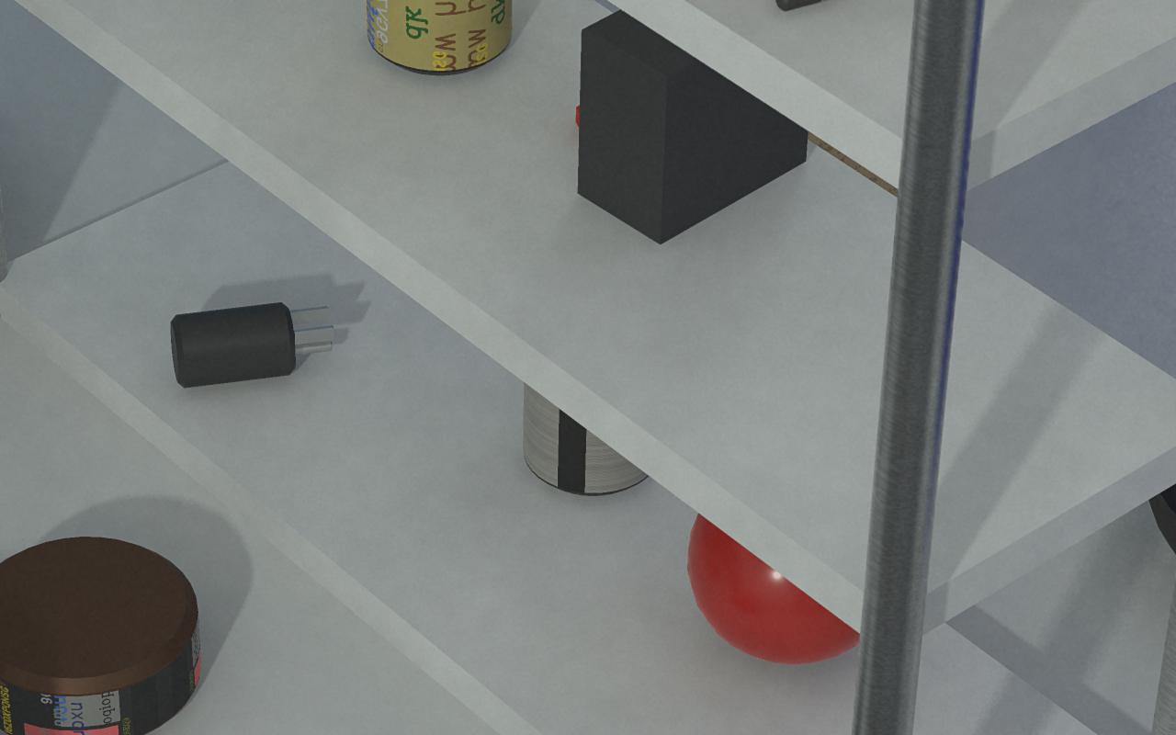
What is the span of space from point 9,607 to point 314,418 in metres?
0.17

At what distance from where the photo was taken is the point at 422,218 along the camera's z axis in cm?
136.7

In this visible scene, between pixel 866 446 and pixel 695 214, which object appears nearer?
pixel 866 446

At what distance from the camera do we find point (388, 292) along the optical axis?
5.295ft

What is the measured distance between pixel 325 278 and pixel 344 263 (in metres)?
0.01

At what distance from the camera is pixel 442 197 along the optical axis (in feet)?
4.52

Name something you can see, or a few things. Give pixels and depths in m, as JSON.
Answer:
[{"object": "box", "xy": [671, 131], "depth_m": 1.330}]

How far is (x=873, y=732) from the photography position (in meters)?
1.23

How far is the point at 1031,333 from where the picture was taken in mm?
1323

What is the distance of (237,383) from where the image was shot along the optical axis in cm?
156.6

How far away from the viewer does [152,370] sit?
1571mm

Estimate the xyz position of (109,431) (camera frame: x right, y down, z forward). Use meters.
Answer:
(-0.189, 0.025, 1.568)

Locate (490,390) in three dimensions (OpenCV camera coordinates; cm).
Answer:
(-3.9, 0.9, 156.5)

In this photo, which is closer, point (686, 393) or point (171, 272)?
point (686, 393)

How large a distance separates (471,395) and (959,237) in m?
0.47

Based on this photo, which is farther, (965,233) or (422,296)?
(965,233)

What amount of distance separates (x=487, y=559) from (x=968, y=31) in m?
0.47

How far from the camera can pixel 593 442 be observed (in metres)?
1.49
